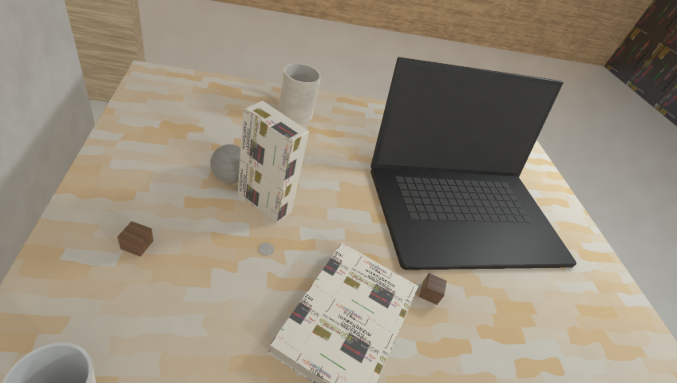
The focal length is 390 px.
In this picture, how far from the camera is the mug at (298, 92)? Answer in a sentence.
The camera sees the mug at (298, 92) at a depth of 79.8 cm.

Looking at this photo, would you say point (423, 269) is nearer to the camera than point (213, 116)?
Yes.

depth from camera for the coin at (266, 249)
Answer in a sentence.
From the lens, the coin at (266, 249) is about 60.3 cm away.

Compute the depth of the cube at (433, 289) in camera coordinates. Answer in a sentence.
The depth of the cube at (433, 289) is 58.7 cm.

